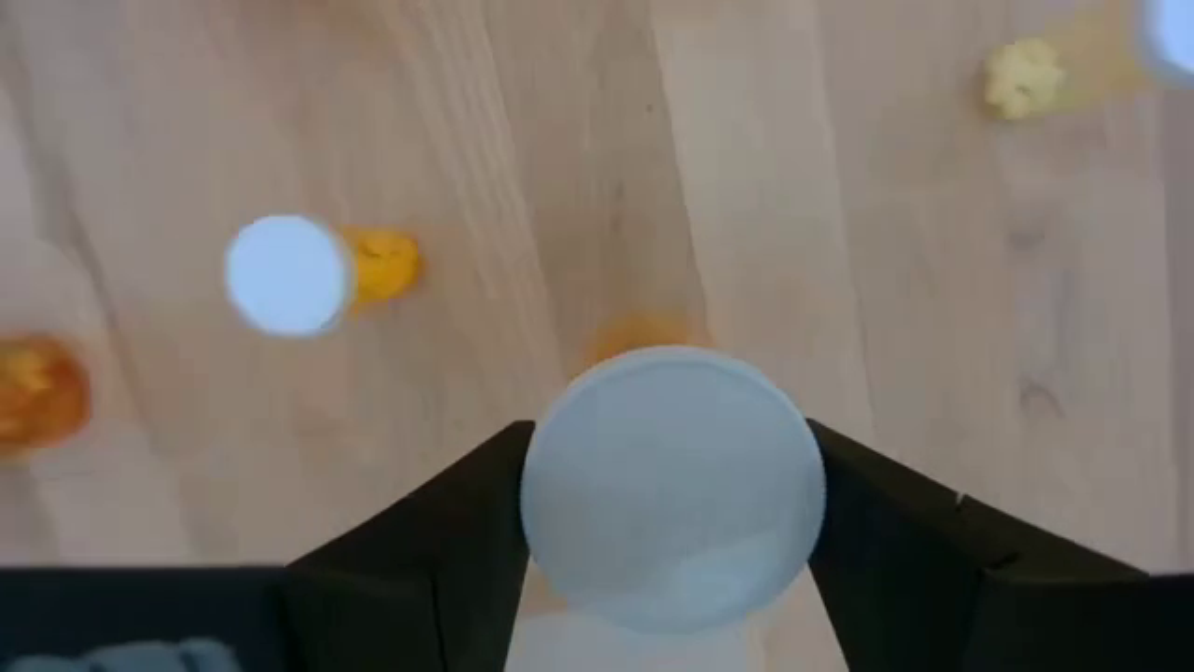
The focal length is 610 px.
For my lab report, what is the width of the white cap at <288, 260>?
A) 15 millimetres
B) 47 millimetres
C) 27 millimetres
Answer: C
